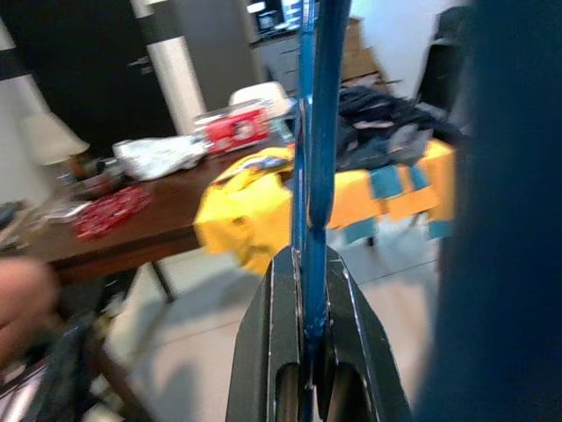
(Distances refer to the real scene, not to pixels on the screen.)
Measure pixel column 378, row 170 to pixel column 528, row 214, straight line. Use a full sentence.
Going straight from pixel column 378, row 170 to pixel column 528, row 214 covers 57.9 cm.
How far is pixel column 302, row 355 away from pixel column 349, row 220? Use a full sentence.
The distance separating pixel column 302, row 355 and pixel column 349, row 220 is roughly 60.1 cm.
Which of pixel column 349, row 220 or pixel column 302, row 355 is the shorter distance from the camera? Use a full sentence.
Out of pixel column 349, row 220 and pixel column 302, row 355, closest to the camera is pixel column 302, row 355.
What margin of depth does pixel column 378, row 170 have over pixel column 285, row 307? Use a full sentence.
The camera's distance to pixel column 378, row 170 is greater than its distance to pixel column 285, row 307 by 56.8 cm.
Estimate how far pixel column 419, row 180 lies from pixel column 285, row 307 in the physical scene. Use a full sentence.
Taking depth into account, pixel column 285, row 307 and pixel column 419, row 180 are 61.4 cm apart.
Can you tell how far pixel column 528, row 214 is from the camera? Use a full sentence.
Seen from the camera, pixel column 528, row 214 lies at a depth of 8.2 cm.
